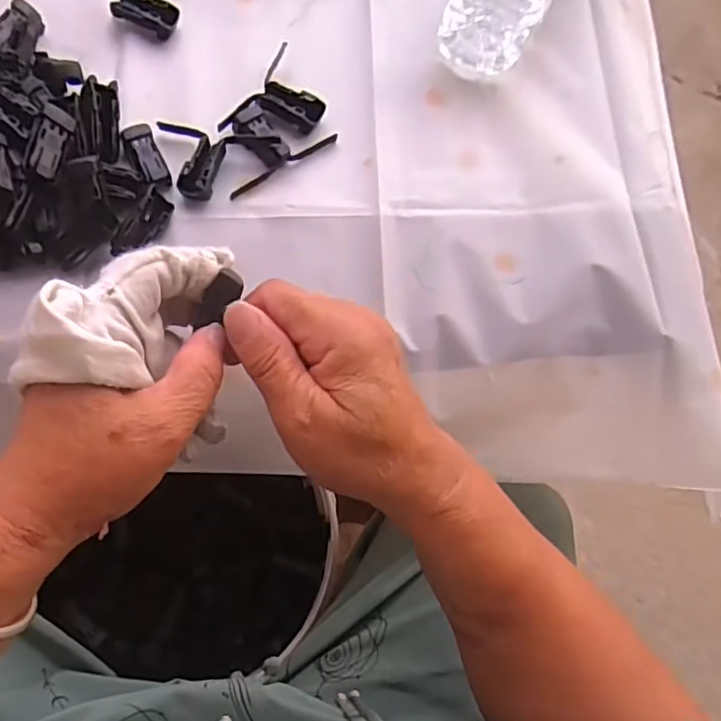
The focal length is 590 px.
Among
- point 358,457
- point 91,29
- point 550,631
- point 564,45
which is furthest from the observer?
point 564,45

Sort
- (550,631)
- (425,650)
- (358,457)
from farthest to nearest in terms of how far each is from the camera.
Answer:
(425,650), (550,631), (358,457)

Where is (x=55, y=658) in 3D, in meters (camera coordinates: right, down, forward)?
(-0.228, 0.222, 0.383)

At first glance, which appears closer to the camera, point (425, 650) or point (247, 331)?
point (247, 331)

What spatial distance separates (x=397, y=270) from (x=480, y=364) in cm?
7.6

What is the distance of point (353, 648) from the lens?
39.5 centimetres

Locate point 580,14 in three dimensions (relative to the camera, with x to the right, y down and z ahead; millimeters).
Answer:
(150, -245, 496)

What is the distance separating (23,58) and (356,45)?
0.752ft

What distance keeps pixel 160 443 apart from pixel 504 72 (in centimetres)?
38.2

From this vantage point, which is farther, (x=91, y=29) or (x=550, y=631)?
(x=91, y=29)

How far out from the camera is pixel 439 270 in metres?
0.385

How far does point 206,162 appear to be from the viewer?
1.254 feet

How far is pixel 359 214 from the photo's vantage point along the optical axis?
1.296ft

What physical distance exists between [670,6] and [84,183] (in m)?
1.519

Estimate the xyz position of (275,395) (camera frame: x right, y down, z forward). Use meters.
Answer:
(-0.036, 0.015, 0.235)

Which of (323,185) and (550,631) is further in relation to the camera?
(323,185)

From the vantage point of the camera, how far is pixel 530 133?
44.5 cm

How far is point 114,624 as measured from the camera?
1.406ft

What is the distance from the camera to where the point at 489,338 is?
1.213 ft

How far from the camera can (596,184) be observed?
1.391ft

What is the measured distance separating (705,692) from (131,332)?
0.952 meters

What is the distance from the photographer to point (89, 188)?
0.347 meters

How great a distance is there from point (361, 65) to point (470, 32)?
0.074 m
